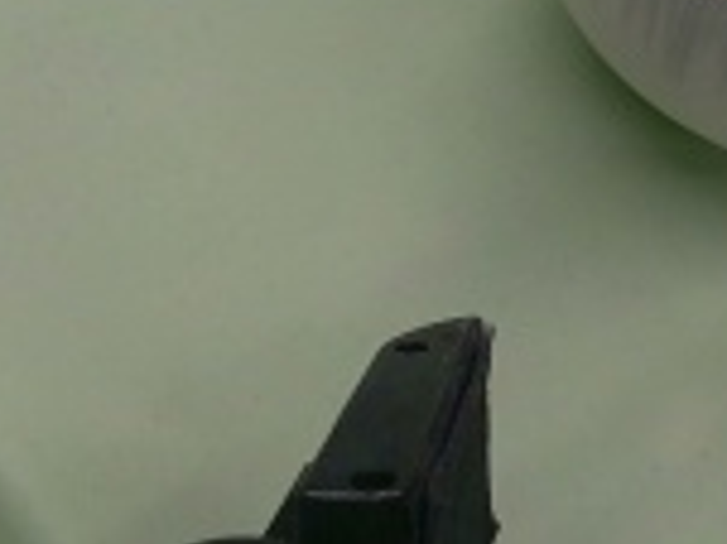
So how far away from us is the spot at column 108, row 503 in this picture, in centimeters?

17 centimeters

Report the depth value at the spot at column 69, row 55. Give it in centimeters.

21 centimeters

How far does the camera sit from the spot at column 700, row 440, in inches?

7 inches

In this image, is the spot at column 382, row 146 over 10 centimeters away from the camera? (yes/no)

yes

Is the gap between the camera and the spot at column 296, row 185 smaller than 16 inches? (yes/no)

yes

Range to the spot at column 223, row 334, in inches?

7 inches

